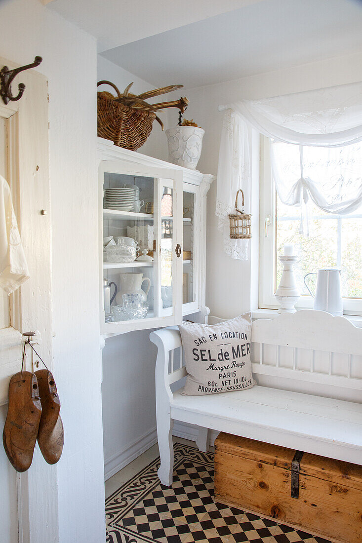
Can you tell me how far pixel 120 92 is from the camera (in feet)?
7.98

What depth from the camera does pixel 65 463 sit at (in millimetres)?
1504

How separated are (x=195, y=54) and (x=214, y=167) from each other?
0.70m

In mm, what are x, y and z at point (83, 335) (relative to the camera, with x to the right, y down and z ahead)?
(-390, 255, 1597)

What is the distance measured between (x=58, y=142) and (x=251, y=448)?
1687 mm

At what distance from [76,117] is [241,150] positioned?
4.00 ft

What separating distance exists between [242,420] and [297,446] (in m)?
0.27

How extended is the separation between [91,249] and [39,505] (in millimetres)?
922

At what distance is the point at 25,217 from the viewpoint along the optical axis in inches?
50.7

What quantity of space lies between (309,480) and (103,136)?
6.09ft

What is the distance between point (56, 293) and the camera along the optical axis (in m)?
1.47

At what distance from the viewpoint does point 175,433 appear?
2.85 metres

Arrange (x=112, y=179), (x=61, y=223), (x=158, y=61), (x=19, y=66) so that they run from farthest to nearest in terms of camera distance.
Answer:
1. (x=158, y=61)
2. (x=112, y=179)
3. (x=61, y=223)
4. (x=19, y=66)

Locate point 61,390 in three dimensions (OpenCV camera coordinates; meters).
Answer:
(-0.45, 0.44, 1.50)

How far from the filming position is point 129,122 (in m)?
1.84

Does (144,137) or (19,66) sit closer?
(19,66)

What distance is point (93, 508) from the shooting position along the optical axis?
5.32 feet

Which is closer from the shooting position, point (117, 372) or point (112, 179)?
point (112, 179)

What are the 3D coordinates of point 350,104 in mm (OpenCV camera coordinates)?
(900, -883, 2121)

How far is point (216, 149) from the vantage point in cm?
267

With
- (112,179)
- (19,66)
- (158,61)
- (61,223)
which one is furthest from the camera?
(158,61)

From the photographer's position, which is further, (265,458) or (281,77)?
(281,77)

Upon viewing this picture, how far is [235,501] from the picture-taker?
208 cm
